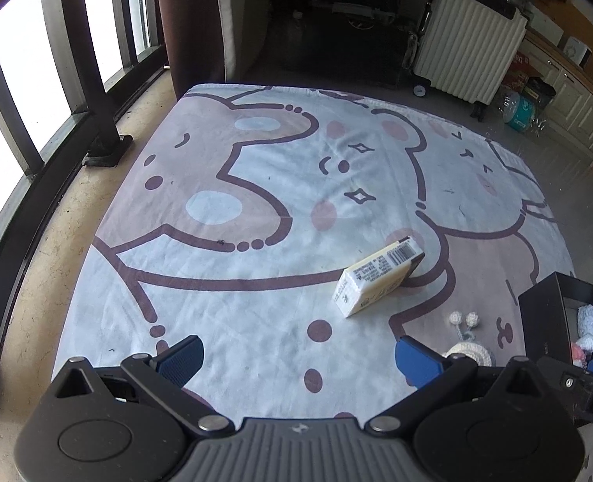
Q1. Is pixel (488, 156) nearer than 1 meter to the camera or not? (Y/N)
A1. Y

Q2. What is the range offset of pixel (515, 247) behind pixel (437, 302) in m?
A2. ~0.063 meters

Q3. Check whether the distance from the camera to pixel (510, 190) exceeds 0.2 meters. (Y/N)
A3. Y

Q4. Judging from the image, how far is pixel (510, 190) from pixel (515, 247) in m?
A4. ~0.140 meters

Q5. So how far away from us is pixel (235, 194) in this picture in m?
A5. ~0.316 meters

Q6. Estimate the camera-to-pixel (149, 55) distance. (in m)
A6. ~0.452 meters

